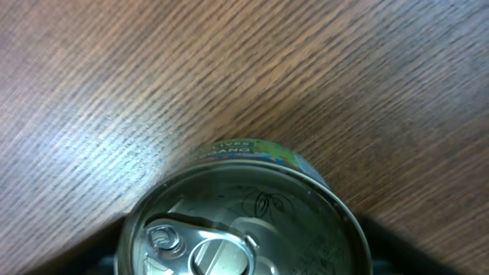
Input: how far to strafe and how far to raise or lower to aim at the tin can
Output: Shift it 0.0 inches right and 0.8 inches up.
